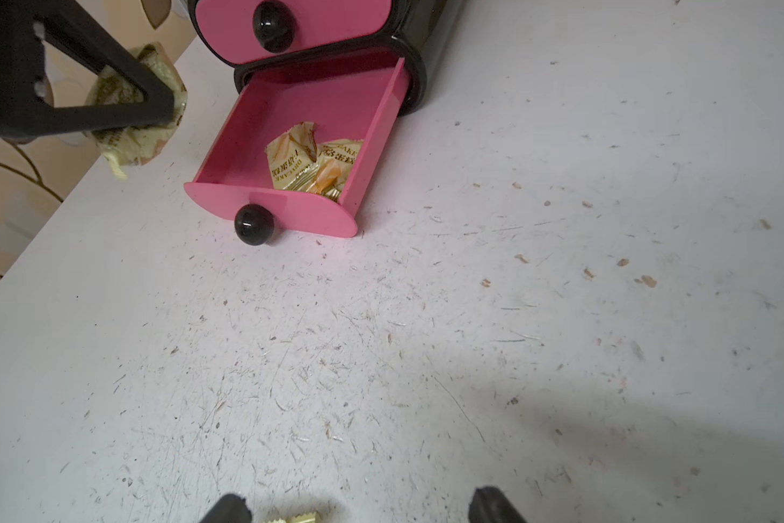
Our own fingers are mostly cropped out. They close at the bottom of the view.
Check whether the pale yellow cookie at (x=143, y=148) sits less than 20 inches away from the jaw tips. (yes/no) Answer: Yes.
